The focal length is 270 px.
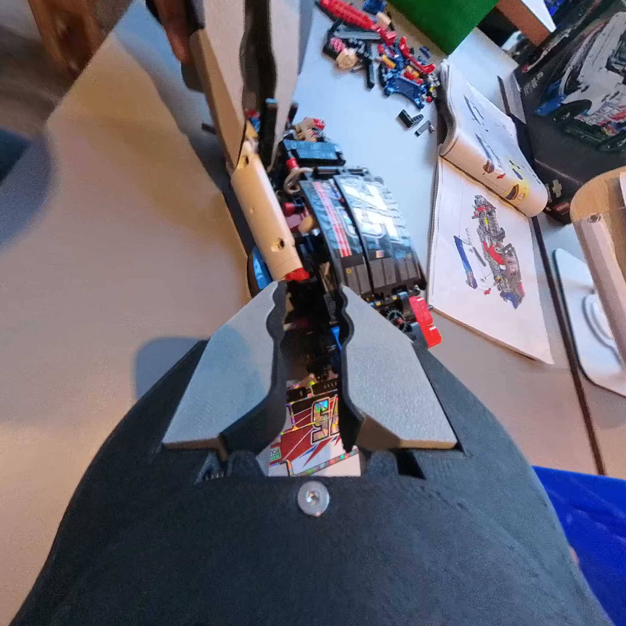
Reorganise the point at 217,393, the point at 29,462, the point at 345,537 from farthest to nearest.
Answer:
the point at 29,462, the point at 217,393, the point at 345,537

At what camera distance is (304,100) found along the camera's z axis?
299 millimetres

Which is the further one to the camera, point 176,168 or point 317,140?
point 317,140

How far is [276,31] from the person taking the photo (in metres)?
0.166

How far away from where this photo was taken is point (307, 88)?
1.009ft

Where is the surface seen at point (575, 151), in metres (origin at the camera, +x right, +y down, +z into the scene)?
(0.460, -0.283, 0.473)

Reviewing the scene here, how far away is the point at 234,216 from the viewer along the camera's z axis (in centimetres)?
21.7

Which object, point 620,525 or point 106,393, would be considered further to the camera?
point 620,525

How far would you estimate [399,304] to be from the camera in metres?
0.191

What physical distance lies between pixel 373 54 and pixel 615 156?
15.75 inches

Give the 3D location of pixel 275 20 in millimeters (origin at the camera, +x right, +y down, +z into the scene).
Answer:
(-23, -178, 163)

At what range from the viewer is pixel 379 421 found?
0.068 meters

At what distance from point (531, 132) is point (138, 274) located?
2.560 feet

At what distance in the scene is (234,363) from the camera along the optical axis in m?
0.085

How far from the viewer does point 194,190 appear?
21.0 centimetres

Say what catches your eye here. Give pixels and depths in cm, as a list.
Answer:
- shiny sticker sheet (313,433): 18.9 cm
- open instruction booklet (482,257): 34.8 cm

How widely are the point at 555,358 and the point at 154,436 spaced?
455 millimetres

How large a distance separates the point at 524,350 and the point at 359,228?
0.921 ft
